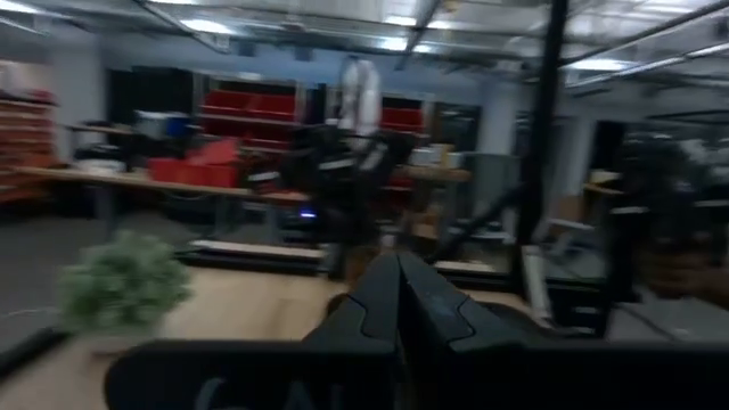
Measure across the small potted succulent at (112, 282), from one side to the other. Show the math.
Physical span ≈ 12.0 cm
Edges: (82, 255), (160, 324)
Span in the image = √((160 − 82)² + (324 − 255)²) = 104 px
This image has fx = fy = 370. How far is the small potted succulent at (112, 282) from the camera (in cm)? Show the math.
Depth = focal length × physical span ÷ span in the image = 370 × 12.0 ÷ 104 = 42.7 cm
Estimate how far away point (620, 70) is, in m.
4.263
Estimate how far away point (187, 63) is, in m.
4.468
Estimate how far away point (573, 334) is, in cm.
62.2
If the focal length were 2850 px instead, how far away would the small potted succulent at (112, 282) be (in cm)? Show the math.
Depth = focal length × physical span ÷ span in the image = 2850 × 12.0 ÷ 104 = 328.8 cm
